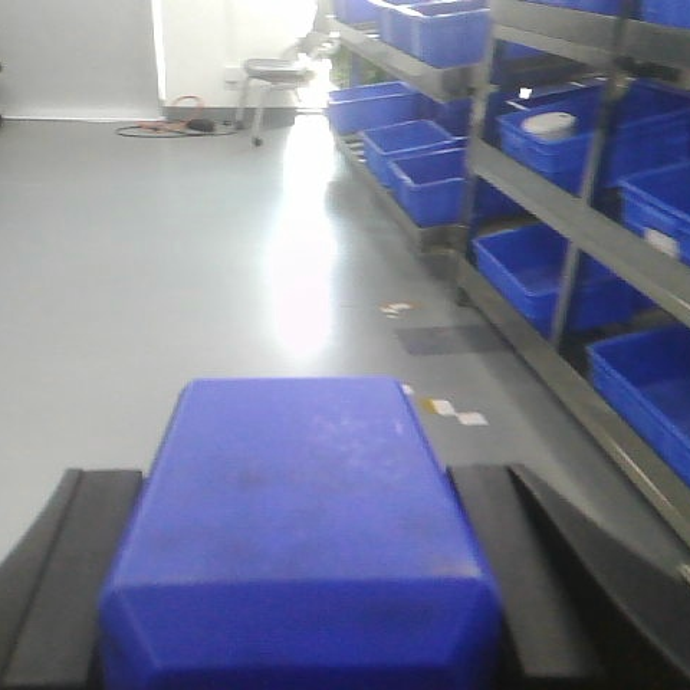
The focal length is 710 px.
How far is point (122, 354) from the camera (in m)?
2.07
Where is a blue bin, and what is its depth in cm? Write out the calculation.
Pixel: (299, 552)
Edges: (125, 534), (472, 534)
Size in the image = 472 - 125 = 347 px
Real size ~ 4.2 cm
Distance from the camera = focal length * real size / size in the image = 710 * 4.2 / 347 = 8.6 cm
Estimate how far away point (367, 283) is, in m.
2.51
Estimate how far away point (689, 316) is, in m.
1.33
